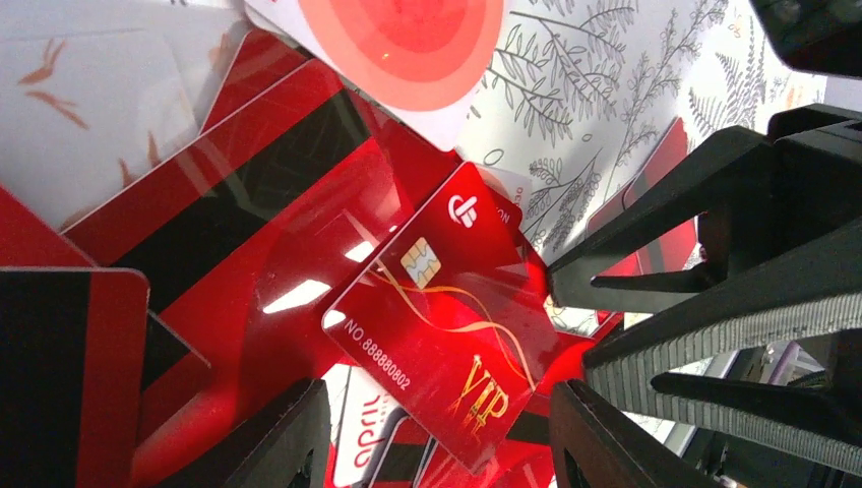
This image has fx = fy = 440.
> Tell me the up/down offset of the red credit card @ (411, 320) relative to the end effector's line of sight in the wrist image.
up 9 millimetres
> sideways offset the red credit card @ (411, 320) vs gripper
left 7 millimetres
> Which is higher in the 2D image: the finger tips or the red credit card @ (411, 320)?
the red credit card @ (411, 320)
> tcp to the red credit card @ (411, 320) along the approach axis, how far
18 millimetres
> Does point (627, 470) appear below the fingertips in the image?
yes
